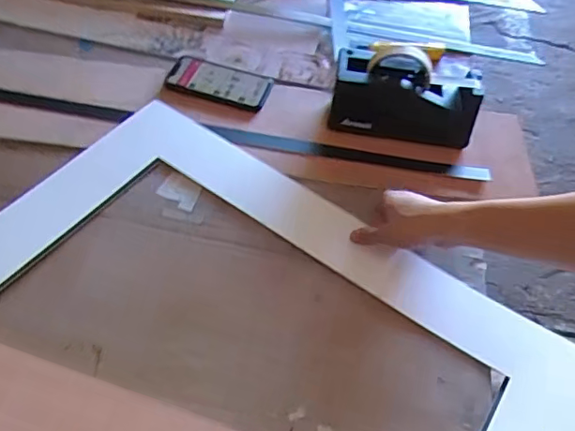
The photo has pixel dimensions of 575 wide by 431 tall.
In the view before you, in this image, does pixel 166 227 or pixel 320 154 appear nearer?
pixel 166 227

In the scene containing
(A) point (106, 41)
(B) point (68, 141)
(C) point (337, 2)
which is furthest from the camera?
(C) point (337, 2)

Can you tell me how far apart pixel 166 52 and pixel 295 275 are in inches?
17.56

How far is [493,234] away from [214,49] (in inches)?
22.36

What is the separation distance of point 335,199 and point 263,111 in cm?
17.9

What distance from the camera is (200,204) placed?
0.684 metres

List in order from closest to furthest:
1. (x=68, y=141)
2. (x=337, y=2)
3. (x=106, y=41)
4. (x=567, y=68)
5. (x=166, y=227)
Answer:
(x=166, y=227) < (x=68, y=141) < (x=106, y=41) < (x=337, y=2) < (x=567, y=68)

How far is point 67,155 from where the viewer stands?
2.354 feet

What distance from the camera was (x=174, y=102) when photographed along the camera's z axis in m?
0.784

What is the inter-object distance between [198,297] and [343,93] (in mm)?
332

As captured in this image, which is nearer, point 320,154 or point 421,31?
point 320,154

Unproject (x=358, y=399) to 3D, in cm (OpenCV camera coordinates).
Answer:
(7.3, 18.9, 56.2)

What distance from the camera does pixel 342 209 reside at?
701 mm

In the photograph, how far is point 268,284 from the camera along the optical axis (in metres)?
0.635

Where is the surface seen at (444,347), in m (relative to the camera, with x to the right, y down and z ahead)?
(0.172, 0.145, 0.602)

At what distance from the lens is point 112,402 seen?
0.520 meters

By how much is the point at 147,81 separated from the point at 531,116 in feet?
5.512

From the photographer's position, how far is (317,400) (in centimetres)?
55.6

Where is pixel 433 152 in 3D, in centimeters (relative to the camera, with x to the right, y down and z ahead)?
(20.5, -8.9, 76.7)

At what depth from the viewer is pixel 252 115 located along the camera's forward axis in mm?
789

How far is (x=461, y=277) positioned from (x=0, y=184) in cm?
58.2

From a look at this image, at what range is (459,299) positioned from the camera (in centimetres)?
62.9
